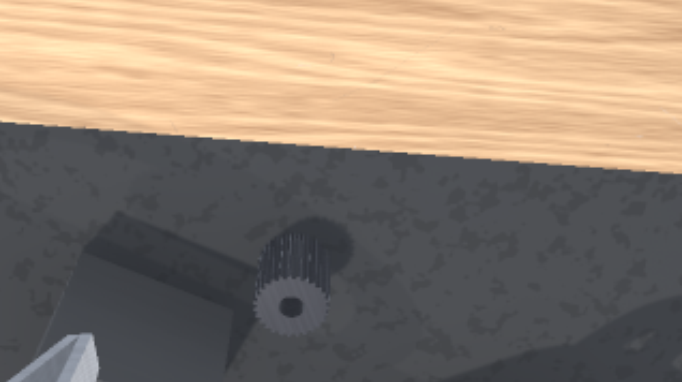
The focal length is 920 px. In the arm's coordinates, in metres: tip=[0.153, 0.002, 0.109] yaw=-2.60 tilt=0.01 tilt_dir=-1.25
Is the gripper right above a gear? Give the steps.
Gear: at (292, 284)
Where the gripper would land: (387, 8)
Gap right in the image ≈ -0.025 m
Gap up in the image ≈ -0.067 m
Image right, in the arm's axes = (cos(yaw), sin(yaw)) = (cos(-2.60), sin(-2.60)) = (-0.857, -0.516)
Image up, in the arm's axes = (-sin(yaw), cos(yaw)) = (0.516, -0.857)
Move = gap right · image right + gap up · image up = -0.025 · (-0.857, -0.516) + (-0.067) · (0.516, -0.857) = (-0.013, 0.070) m
Goal = tip + move = (0.153, 0.002) + (-0.013, 0.070) = (0.140, 0.072) m
Length of the move = √((-0.013)² + 0.070²) = 0.071 m
Lined up (within 0.02 m)? 0.071 ≥ 0.02, so no
